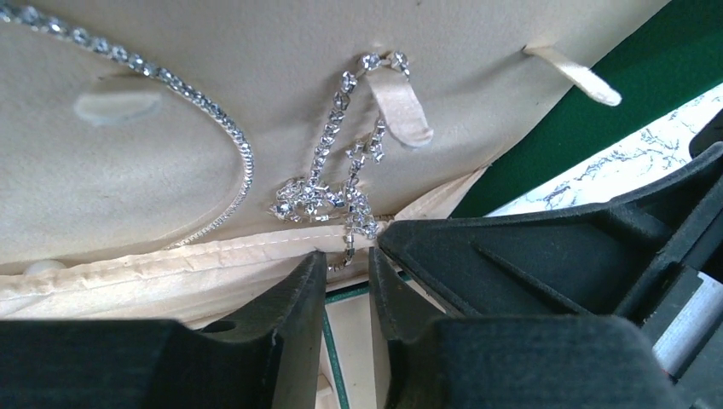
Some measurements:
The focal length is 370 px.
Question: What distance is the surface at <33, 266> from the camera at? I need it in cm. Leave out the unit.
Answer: 9.7

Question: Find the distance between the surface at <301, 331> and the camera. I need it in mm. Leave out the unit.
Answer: 83

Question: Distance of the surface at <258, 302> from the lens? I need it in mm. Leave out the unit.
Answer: 91

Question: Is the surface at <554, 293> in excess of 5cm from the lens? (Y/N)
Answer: Y

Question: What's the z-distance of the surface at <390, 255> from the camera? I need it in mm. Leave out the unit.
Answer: 146

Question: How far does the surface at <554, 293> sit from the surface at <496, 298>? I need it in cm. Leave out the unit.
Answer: 1.8

